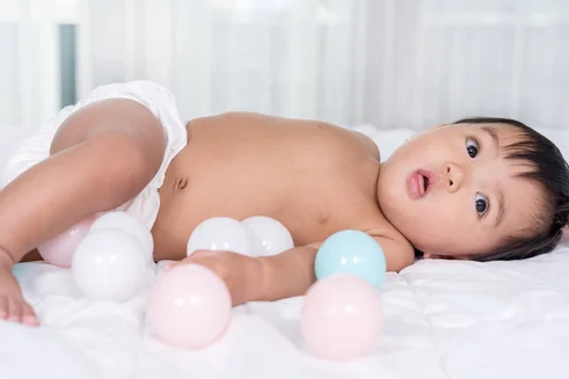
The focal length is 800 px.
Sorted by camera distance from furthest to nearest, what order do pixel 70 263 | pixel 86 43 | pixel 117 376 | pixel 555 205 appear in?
1. pixel 86 43
2. pixel 555 205
3. pixel 70 263
4. pixel 117 376

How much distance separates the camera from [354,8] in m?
3.00

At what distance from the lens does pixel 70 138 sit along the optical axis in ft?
4.04

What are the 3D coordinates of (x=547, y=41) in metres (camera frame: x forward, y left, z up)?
(3.10, -1.00, 0.57)

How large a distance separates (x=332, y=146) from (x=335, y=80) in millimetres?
1609

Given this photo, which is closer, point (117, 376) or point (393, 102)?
point (117, 376)

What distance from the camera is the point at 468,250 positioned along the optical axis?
139 cm

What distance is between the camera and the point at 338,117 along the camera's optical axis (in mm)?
3048

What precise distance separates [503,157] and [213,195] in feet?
1.63

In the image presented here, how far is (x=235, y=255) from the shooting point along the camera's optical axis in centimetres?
103

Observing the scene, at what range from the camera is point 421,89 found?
308 cm

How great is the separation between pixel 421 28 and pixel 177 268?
2.36 meters

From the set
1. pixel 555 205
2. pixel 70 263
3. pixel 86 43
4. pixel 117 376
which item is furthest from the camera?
pixel 86 43

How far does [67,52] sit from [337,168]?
1801mm

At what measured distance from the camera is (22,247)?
3.44 ft

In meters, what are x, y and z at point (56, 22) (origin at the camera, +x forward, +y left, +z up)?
(2.83, 0.81, 0.59)

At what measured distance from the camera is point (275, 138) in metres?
1.45

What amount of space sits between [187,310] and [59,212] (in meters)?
0.34

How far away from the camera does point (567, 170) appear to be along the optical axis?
4.68 feet

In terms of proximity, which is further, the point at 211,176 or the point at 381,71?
the point at 381,71

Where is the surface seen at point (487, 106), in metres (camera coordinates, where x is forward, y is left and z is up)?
(3.12, -0.78, 0.32)

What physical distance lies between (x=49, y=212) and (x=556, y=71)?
8.24 ft

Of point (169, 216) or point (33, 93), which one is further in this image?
point (33, 93)
